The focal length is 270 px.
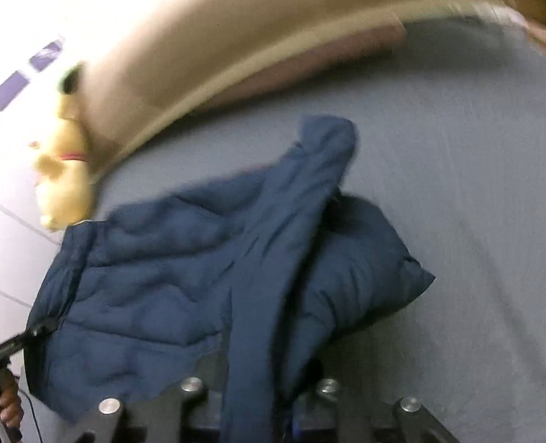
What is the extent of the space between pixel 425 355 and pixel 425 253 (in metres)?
0.09

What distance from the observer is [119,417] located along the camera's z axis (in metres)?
0.05

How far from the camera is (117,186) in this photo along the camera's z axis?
1.739 ft

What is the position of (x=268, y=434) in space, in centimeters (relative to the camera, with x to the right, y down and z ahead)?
(0.0, 6.6, 6.5)

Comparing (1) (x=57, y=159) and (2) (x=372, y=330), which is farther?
(1) (x=57, y=159)

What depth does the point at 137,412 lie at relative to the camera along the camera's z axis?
0.06 meters

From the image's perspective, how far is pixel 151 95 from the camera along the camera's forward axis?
48.5 cm

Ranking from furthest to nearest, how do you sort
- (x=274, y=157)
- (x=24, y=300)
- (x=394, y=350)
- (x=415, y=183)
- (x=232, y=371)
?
1. (x=24, y=300)
2. (x=274, y=157)
3. (x=415, y=183)
4. (x=394, y=350)
5. (x=232, y=371)

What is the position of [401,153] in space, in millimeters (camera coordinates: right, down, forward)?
(144, -79, 272)

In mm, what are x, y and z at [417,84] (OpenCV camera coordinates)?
(222, -218, 332)

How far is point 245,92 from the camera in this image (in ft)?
1.61

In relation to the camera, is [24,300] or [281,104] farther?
[24,300]

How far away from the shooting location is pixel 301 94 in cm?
42.6

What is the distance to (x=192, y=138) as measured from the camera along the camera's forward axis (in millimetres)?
487

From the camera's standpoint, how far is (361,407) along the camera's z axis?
6.5cm

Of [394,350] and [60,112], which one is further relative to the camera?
[60,112]

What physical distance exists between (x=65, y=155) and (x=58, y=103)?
0.510ft

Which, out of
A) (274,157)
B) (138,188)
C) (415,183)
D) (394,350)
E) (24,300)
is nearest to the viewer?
(394,350)

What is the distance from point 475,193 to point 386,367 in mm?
183

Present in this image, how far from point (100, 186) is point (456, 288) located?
73.4 cm

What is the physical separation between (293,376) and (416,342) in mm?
135

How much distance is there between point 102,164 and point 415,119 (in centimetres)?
77.2

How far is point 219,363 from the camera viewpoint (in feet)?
0.29
